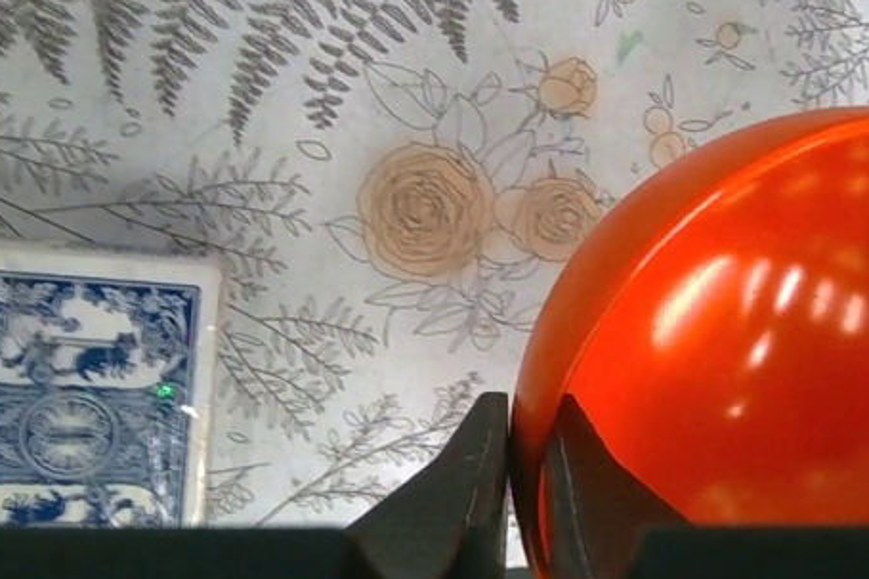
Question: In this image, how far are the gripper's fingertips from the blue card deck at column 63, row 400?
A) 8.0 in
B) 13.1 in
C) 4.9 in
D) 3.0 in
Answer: C) 4.9 in

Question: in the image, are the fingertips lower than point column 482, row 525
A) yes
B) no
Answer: B) no

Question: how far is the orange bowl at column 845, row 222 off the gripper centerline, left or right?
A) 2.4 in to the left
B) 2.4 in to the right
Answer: B) 2.4 in to the right

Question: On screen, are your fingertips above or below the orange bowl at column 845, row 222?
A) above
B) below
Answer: B) below

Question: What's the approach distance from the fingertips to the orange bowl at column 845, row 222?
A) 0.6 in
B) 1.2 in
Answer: B) 1.2 in

